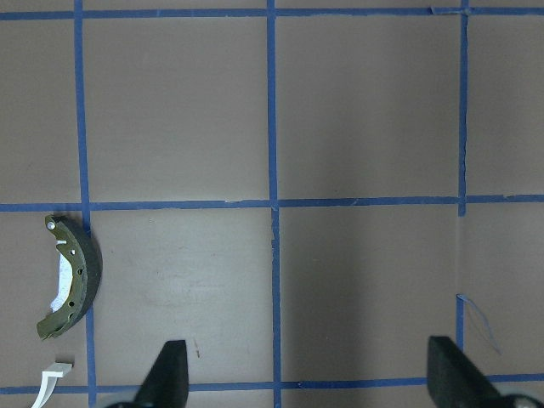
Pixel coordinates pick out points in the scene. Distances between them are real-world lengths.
the spot at (348, 280)–the spot at (150, 193) distance	10.9 inches
the spot at (8, 253)–the spot at (371, 76) distance	20.3 inches
the spot at (484, 199)–the spot at (459, 115) distance	4.5 inches
the spot at (371, 76) depth from viewpoint	19.6 inches
camera depth of the spot at (484, 199)	20.1 inches
